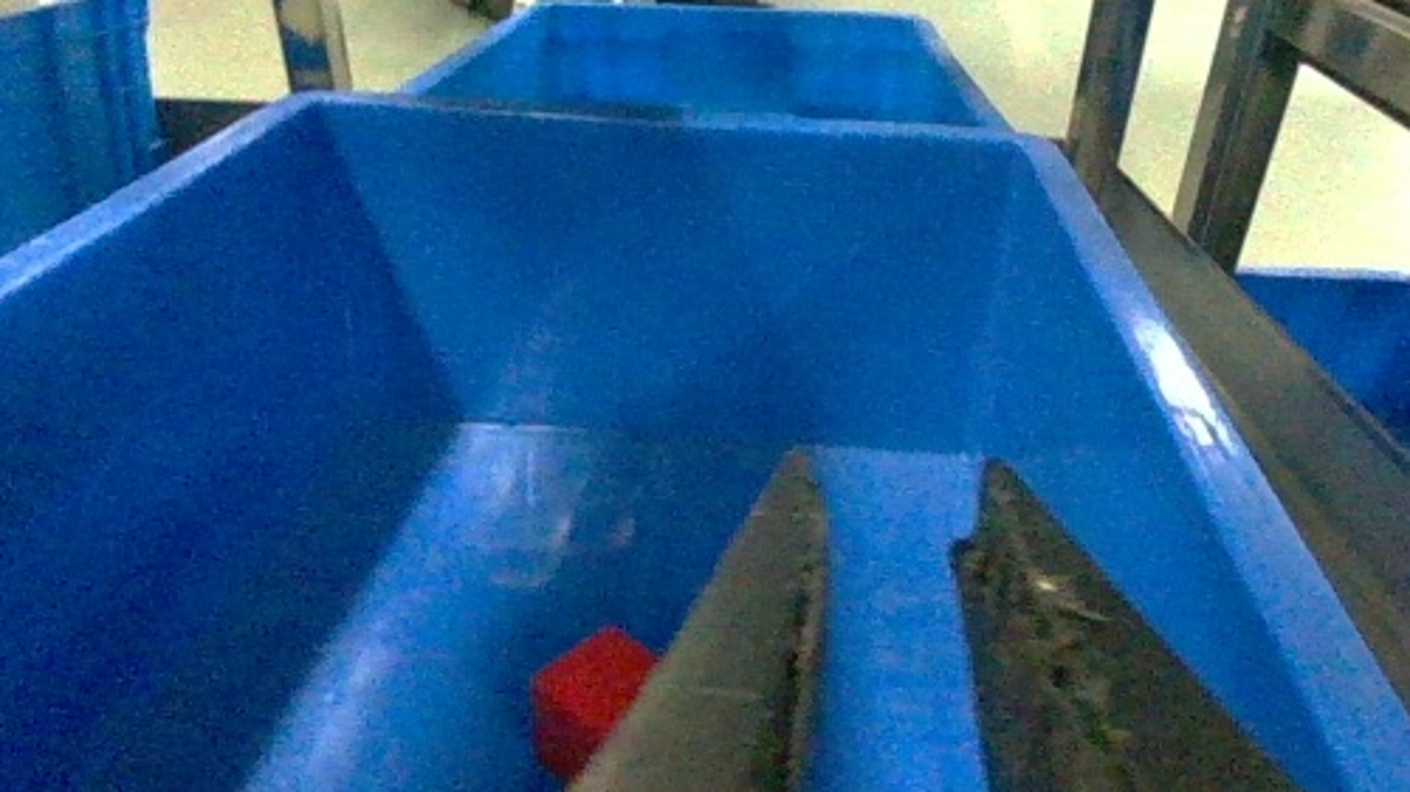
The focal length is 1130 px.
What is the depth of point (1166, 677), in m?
0.07
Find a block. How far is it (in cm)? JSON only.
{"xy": [596, 697], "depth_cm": 36.7}
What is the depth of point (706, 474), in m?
0.55
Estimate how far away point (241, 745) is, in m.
0.39
